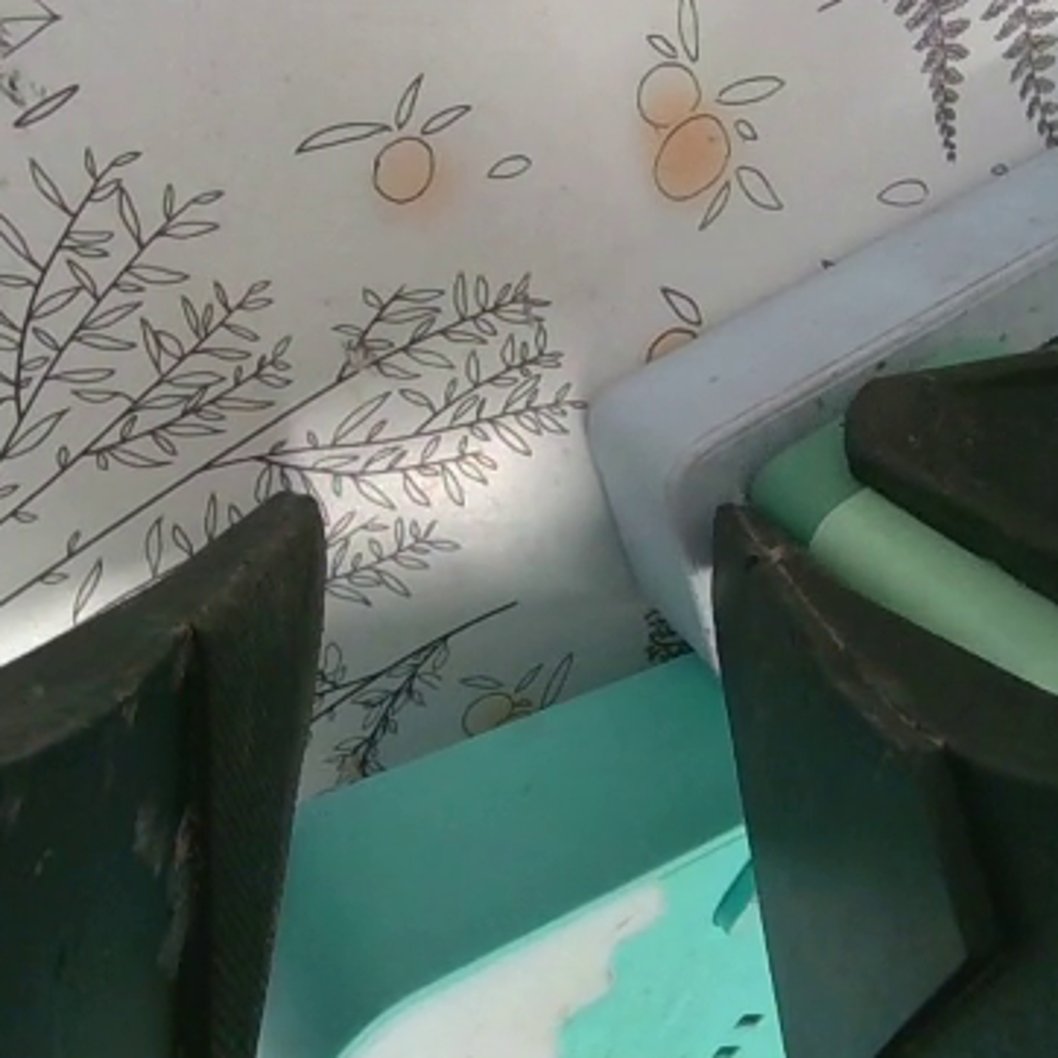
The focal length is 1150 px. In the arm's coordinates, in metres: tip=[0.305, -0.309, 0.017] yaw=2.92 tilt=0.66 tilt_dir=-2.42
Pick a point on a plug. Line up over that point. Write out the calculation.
Plug: pixel (983, 600)
Going straight down, the gripper lands at: (461, 473)
Offset right in the image ≈ 0.034 m
Offset up in the image ≈ 0.006 m (measured parallel to the ground, though from here the point appears below the landing spot)
Image right, in the arm's axes = (cos(yaw), sin(yaw)) = (cos(2.92), sin(2.92)) = (-0.976, 0.220)
Image up, in the arm's axes = (-sin(yaw), cos(yaw)) = (-0.220, -0.976)
Move = offset right × image right + offset up × image up = 0.034 × (-0.976, 0.220) + 0.006 × (-0.220, -0.976) = (-0.035, 0.002) m
New position = tip + move = (0.305, -0.309) + (-0.035, 0.002) = (0.270, -0.307) m
Distance to move = √((-0.035)² + 0.002²) = 0.035 m
Lined up already (within 0.02 m)? 0.035 ≥ 0.02, so no
